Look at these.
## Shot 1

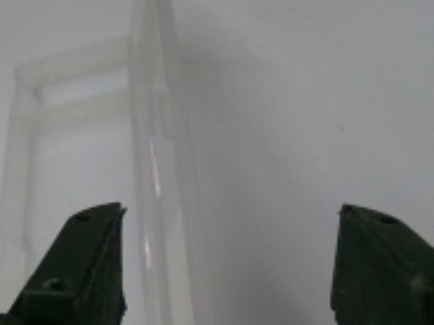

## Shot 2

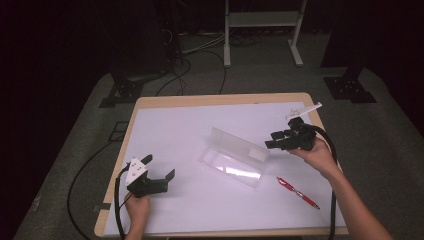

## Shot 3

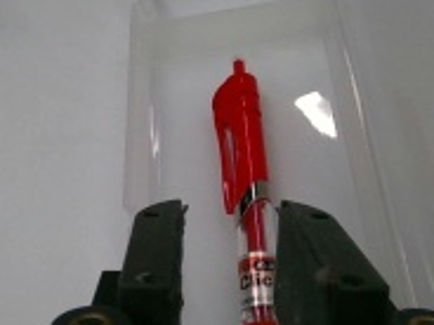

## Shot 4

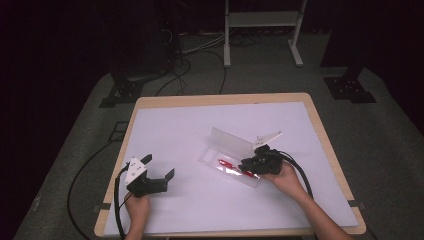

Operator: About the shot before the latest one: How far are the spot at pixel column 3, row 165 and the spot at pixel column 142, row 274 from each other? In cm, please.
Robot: about 13.4 centimeters
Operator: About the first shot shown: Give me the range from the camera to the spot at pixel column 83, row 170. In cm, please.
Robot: about 27.3 centimeters
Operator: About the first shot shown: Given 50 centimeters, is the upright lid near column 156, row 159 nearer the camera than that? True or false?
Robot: true
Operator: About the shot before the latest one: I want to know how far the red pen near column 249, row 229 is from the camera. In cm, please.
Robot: about 14.5 centimeters
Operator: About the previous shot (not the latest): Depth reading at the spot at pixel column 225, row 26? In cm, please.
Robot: about 20.9 centimeters
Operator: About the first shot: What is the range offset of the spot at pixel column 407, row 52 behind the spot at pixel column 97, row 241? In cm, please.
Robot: about 19.8 centimeters
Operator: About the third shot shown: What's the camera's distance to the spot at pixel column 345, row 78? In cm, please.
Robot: about 18.7 centimeters
